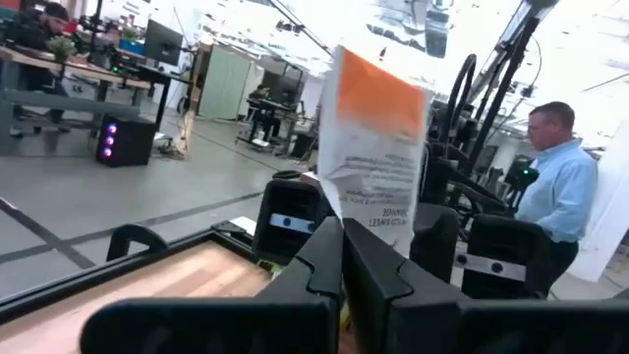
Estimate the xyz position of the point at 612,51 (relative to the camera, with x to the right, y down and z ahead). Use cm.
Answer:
(370.7, -159.7, 394.6)

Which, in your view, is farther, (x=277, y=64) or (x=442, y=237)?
(x=277, y=64)

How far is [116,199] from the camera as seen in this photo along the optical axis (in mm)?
2640

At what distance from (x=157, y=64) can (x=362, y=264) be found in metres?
4.365

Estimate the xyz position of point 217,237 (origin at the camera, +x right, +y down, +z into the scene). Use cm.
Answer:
(-22.0, 12.9, 70.8)

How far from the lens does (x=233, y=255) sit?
68.1cm

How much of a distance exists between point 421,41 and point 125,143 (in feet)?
14.567

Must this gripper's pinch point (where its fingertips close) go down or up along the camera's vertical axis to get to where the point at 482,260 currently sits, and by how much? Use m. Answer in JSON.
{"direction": "down", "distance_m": 0.032}

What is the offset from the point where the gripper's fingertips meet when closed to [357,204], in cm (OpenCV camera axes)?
(0.5, -1.0, 1.2)

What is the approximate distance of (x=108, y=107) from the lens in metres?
3.354

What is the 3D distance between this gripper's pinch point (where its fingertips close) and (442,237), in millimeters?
112

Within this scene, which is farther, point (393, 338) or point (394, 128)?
point (394, 128)

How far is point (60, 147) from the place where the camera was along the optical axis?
10.690 feet

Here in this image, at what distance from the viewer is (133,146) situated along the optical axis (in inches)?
132.29

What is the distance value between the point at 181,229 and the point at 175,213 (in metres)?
0.288

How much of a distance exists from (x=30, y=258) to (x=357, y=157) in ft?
7.410

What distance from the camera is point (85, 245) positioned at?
6.377ft

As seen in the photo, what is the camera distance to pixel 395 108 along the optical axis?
126mm

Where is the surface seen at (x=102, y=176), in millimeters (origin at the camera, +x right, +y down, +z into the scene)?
(-2014, -27, 2970)

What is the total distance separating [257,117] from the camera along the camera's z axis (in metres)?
5.679

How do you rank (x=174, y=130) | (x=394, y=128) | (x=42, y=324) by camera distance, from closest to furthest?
(x=394, y=128)
(x=42, y=324)
(x=174, y=130)

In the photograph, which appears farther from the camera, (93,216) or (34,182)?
(34,182)

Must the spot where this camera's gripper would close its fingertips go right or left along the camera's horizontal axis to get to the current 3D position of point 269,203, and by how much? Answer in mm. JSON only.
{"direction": "left", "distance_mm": 46}

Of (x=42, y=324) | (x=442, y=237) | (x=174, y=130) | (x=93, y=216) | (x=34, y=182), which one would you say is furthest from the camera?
(x=174, y=130)

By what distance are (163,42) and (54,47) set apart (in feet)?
3.778

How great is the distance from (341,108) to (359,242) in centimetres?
4.9

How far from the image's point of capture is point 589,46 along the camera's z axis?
4.021 metres
